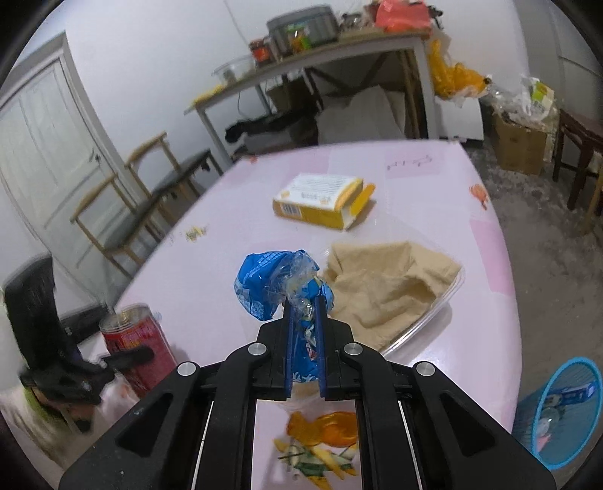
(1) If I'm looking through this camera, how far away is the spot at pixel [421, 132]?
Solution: approx. 1222 millimetres
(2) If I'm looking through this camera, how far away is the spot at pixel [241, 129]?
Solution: approx. 1185 millimetres
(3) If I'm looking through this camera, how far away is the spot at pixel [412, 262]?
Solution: approx. 149 millimetres
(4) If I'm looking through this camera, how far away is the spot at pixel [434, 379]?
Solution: approx. 60 millimetres
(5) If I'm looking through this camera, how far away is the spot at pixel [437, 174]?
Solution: approx. 299 millimetres
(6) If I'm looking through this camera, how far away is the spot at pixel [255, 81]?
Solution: approx. 745 millimetres
